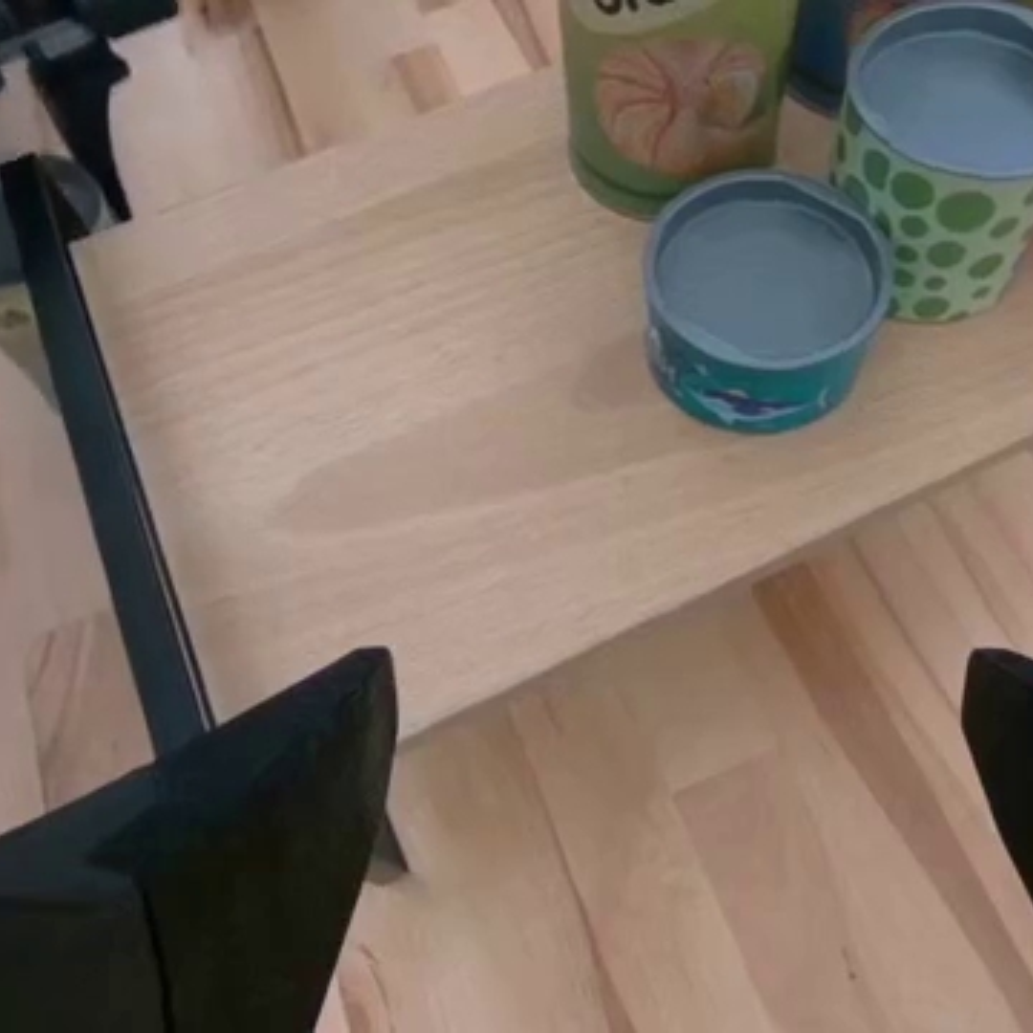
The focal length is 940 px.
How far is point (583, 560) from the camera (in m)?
0.243
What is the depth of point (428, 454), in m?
0.257
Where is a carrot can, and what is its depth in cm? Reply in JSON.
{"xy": [675, 61], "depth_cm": 23.7}
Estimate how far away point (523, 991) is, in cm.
32.8
